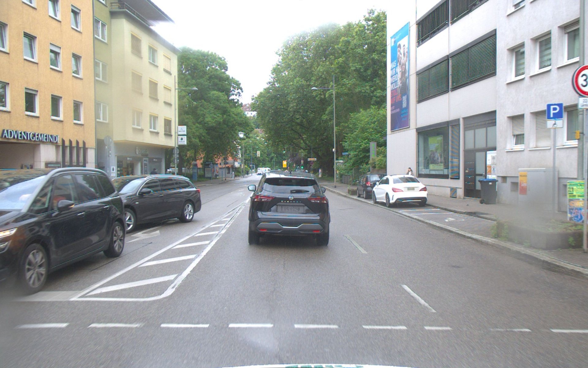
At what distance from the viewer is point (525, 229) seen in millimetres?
11093

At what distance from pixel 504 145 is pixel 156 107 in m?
31.8

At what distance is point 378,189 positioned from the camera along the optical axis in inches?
969

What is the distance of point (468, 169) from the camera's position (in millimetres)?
25506

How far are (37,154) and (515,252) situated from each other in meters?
26.8

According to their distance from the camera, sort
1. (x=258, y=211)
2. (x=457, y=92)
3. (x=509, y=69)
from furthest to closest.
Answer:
(x=457, y=92), (x=509, y=69), (x=258, y=211)

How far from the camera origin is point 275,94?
70.2 meters

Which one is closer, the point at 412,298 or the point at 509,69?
the point at 412,298

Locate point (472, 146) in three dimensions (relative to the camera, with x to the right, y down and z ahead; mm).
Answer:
(8774, -1672, 25019)

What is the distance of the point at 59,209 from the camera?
25.7ft

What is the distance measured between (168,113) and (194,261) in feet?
132

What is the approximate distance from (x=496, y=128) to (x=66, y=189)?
1949 cm

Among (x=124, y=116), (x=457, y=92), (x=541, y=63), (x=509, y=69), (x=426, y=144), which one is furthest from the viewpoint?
(x=124, y=116)

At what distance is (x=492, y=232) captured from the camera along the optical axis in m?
14.6

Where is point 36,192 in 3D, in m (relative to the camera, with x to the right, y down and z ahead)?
(-3.85, 0.16, 7.25)

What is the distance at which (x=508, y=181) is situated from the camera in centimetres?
2140

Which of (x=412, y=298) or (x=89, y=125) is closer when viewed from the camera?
(x=412, y=298)

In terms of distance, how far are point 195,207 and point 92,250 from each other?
7784mm

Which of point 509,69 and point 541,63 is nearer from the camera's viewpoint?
point 541,63

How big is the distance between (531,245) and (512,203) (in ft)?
36.5

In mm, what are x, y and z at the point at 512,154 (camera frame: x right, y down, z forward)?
(9038, -1070, 20901)

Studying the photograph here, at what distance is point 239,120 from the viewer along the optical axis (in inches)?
2591

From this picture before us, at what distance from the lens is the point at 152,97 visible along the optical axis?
142ft
